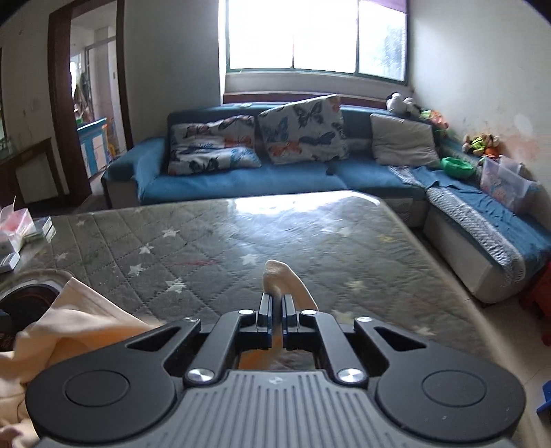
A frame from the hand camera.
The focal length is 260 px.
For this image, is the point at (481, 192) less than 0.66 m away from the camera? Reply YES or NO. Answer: NO.
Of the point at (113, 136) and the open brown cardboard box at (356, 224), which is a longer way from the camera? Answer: Not visible.
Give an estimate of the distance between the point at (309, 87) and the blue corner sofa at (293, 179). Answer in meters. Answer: 1.48 m.
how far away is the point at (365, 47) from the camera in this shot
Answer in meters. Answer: 2.10 m.
